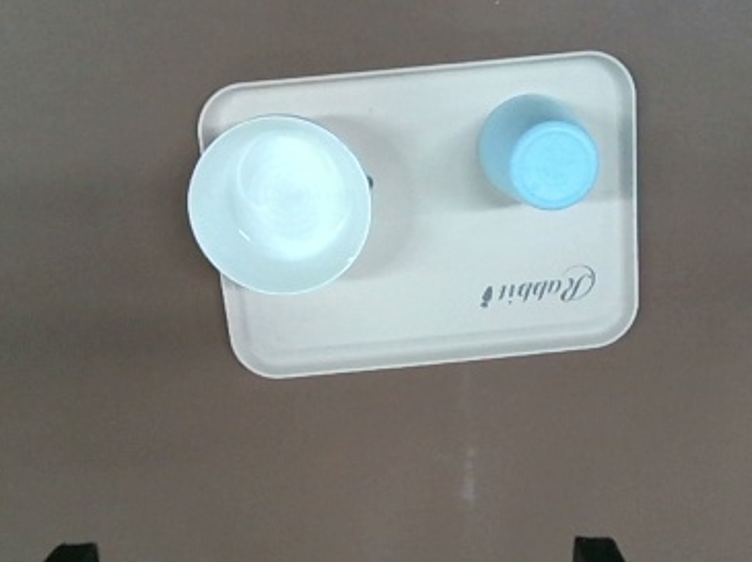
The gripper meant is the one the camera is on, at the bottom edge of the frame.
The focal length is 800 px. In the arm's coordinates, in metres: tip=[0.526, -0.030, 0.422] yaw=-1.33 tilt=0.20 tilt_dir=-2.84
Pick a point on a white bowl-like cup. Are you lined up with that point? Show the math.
White bowl-like cup: pixel (277, 188)
Where the gripper would land: (368, 189)
Error right in the image: about -0.064 m
Error up in the image: about -0.007 m
Image right, in the arm's axes = (cos(yaw), sin(yaw)) = (cos(-1.33), sin(-1.33)) = (0.238, -0.971)
Image up, in the arm's axes = (-sin(yaw), cos(yaw)) = (0.971, 0.238)
Move = error right * image right + error up * image up = -0.064 * (0.238, -0.971) + (-0.007) * (0.971, 0.238) = (-0.022, 0.060) m
Target = tip + move = (0.526, -0.030) + (-0.022, 0.060) = (0.504, 0.030) m
Length of the move = sqrt((-0.022)^2 + 0.060^2) = 0.064 m
Lined up (within 0.02 m)? 0.064 >= 0.02, so no
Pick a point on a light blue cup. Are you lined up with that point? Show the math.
Light blue cup: pixel (538, 157)
Where the gripper would land: (368, 189)
Error right in the image: about 0.105 m
Error up in the image: about 0.023 m
Image right, in the arm's axes = (cos(yaw), sin(yaw)) = (cos(-1.33), sin(-1.33)) = (0.238, -0.971)
Image up, in the arm's axes = (-sin(yaw), cos(yaw)) = (0.971, 0.238)
Move = error right * image right + error up * image up = 0.105 * (0.238, -0.971) + 0.023 * (0.971, 0.238) = (0.047, -0.096) m
Target = tip + move = (0.526, -0.030) + (0.047, -0.096) = (0.573, -0.126) m
Length of the move = sqrt(0.047^2 + (-0.096)^2) = 0.107 m
Lined up (within 0.02 m)? 0.107 >= 0.02, so no
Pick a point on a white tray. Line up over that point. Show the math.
White tray: pixel (464, 274)
Where the gripper would land: (368, 189)
Error right in the image: about 0.069 m
Error up in the image: about -0.079 m
Image right, in the arm's axes = (cos(yaw), sin(yaw)) = (cos(-1.33), sin(-1.33)) = (0.238, -0.971)
Image up, in the arm's axes = (-sin(yaw), cos(yaw)) = (0.971, 0.238)
Move = error right * image right + error up * image up = 0.069 * (0.238, -0.971) + (-0.079) * (0.971, 0.238) = (-0.060, -0.086) m
Target = tip + move = (0.526, -0.030) + (-0.060, -0.086) = (0.466, -0.116) m
Length of the move = sqrt((-0.060)^2 + (-0.086)^2) = 0.105 m
Lined up to begin with (within 0.02 m)? 0.105 >= 0.02, so no
